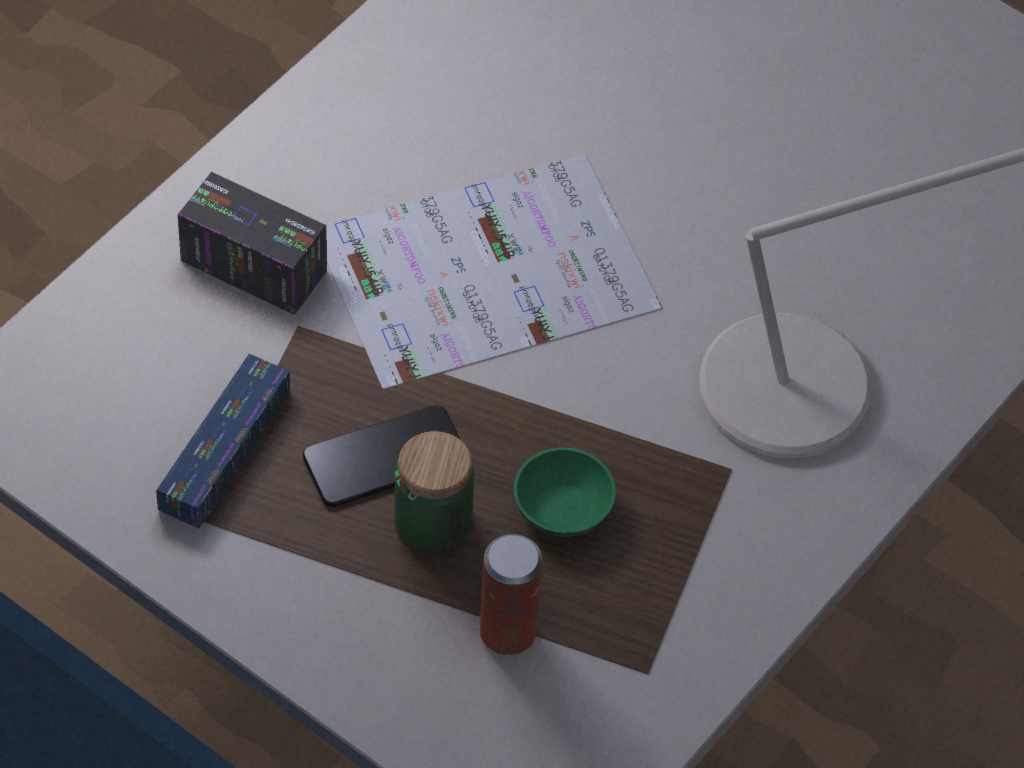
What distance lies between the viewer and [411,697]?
3.075 m

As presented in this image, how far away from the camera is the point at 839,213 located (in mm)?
3059

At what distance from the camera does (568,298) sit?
3.343 metres

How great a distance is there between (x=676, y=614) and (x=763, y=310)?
299mm

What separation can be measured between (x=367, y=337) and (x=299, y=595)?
11.99 inches

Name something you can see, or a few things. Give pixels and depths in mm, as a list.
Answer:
- box (252, 243): 3274 mm

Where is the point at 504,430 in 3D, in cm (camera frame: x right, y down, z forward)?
(-0.7, 4.5, 324.8)

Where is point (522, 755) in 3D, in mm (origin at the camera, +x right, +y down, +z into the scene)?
(10, 339, 3044)

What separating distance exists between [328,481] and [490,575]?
0.862ft

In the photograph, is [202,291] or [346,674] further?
[202,291]

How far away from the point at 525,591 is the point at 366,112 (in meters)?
0.681

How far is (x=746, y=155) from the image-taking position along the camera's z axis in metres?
3.460

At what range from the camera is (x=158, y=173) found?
4189 millimetres

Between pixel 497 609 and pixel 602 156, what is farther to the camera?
pixel 602 156

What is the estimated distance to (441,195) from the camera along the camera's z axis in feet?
11.196

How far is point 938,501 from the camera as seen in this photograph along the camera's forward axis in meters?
3.948

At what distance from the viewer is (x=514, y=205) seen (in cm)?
340.9
